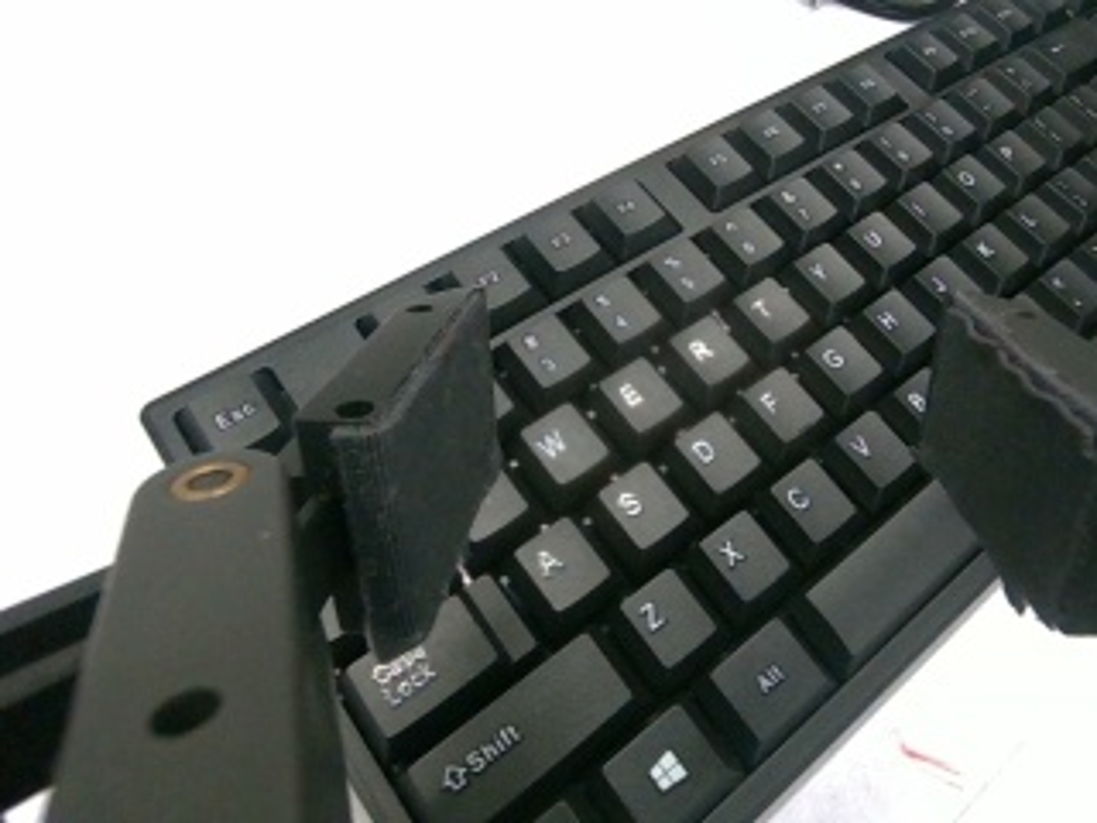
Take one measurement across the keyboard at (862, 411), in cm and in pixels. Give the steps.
Real size ≈ 13.3 cm
Opposite edges: (718, 122), (963, 612)
Apparent size = sqrt((963 - 718)^2 + (612 - 122)^2) = 548 px
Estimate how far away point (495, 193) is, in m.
0.20
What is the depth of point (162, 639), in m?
0.06
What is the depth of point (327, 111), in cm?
20.4
